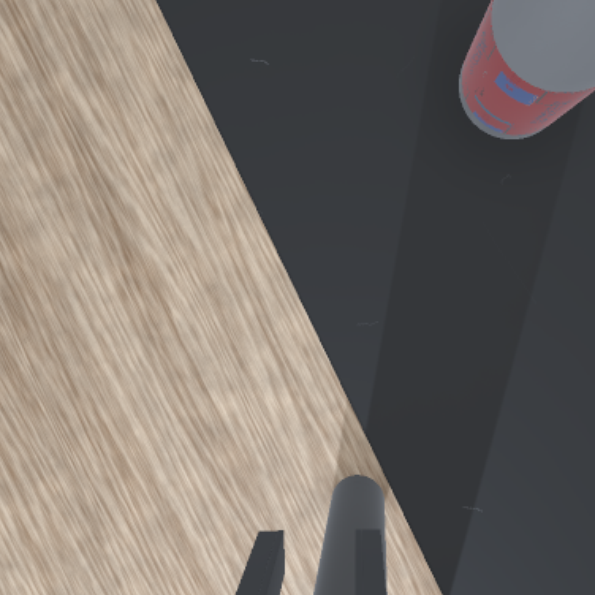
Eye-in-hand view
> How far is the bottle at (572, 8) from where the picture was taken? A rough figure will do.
About 0.24 meters.
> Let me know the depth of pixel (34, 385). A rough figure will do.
Somewhere near 1.20 meters.
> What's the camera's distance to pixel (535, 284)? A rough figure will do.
Roughly 0.41 meters.
